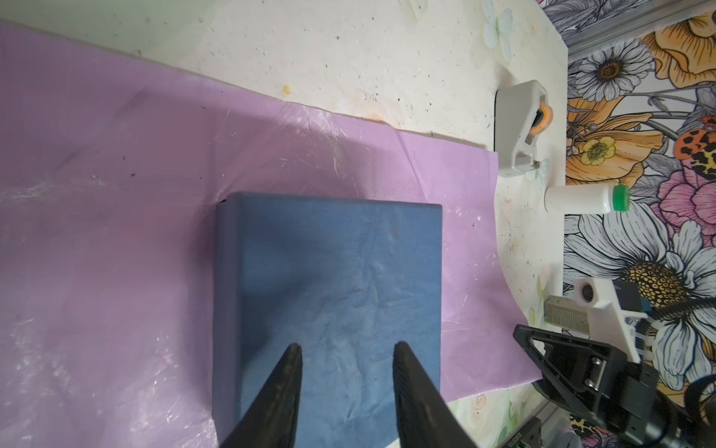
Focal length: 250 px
i need the depth for the surface at (176, 131)
Options: 11 inches | 22 inches | 3 inches | 6 inches
6 inches

Compute the depth of the surface at (544, 67) in camera coordinates.
Options: 19 inches | 39 inches
19 inches

How far away from the viewer does the surface at (176, 301) sit?
Options: 1 inch | 6 inches | 13 inches | 3 inches
6 inches

